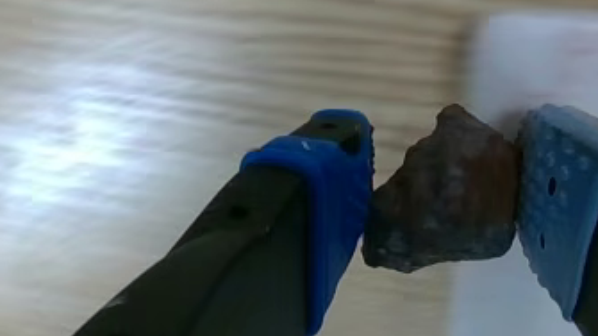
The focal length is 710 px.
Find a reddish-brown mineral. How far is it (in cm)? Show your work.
Pixel: (448, 204)
Edge pixels: (437, 262), (448, 105)
Span in pixels = √((448 − 437)² + (262 − 105)²) = 157 px
Real span ≈ 3.0 cm
Distance from the camera = focal length × real span ÷ span in pixels = 710 × 3.0 ÷ 157 = 13.6 cm
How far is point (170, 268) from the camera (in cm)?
8.7
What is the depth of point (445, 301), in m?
0.149
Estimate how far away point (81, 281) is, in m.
0.172
